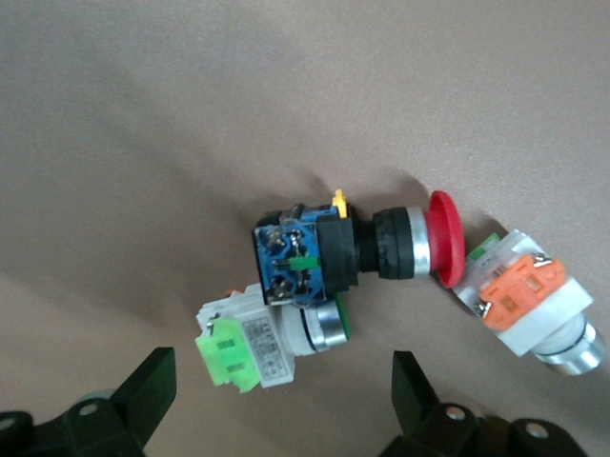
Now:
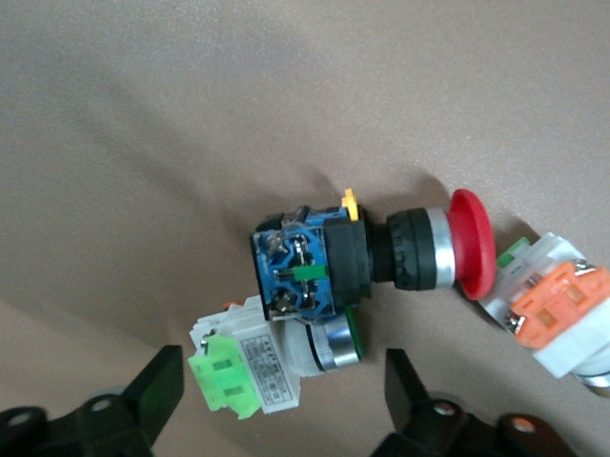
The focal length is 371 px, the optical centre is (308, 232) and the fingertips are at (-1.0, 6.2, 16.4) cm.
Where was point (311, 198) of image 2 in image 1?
[305, 197]
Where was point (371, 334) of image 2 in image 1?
[358, 318]
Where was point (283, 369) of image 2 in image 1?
[280, 348]
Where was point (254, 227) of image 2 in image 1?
[254, 222]
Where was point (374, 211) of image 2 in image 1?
[361, 209]
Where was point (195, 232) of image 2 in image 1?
[201, 226]
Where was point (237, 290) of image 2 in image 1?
[239, 278]
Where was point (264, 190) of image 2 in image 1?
[263, 189]
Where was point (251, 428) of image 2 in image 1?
[251, 401]
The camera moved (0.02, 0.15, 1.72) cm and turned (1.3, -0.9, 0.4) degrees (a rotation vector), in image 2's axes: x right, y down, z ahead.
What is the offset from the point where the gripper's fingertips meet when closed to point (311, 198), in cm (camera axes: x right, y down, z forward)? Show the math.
Same point in image 1: (305, 197)
Lens distortion: small
Without the rotation = (305, 197) rotated by (-1.3, 0.9, -0.4) degrees = (311, 205)
Shift in y = 205 - 198 = 7 px, too small to triangulate
Estimated depth ≈ 14.5 cm
Right of the camera = (x - centre x) · depth / focal length = (311 - 308) · 14.5 / 371 = 0.1 cm
Down from the camera = (y - centre y) · depth / focal length = (198 - 232) · 14.5 / 371 = -1.3 cm
From the fingertips = (right, down, depth) - fingertips = (0.1, -1.3, 14.5) - (-1.0, 6.2, 16.4) = (1.1, -7.5, -1.9) cm
Between the fingers? no
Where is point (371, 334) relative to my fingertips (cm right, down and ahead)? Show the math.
Same point in image 1: (358, 318)
Lens distortion: small
Without the rotation = (358, 318) rotated by (-1.3, 0.9, -0.4) degrees = (365, 327)
Shift in y = 327 - 334 = -7 px, too small to triangulate
Estimated depth ≈ 16.0 cm
Right of the camera = (x - centre x) · depth / focal length = (371 - 308) · 16.0 / 371 = 2.7 cm
Down from the camera = (y - centre y) · depth / focal length = (334 - 232) · 16.0 / 371 = 4.4 cm
From the fingertips = (right, down, depth) - fingertips = (2.7, 4.4, 16.0) - (-1.0, 6.2, 16.4) = (3.7, -1.8, -0.4) cm
Between the fingers? maybe
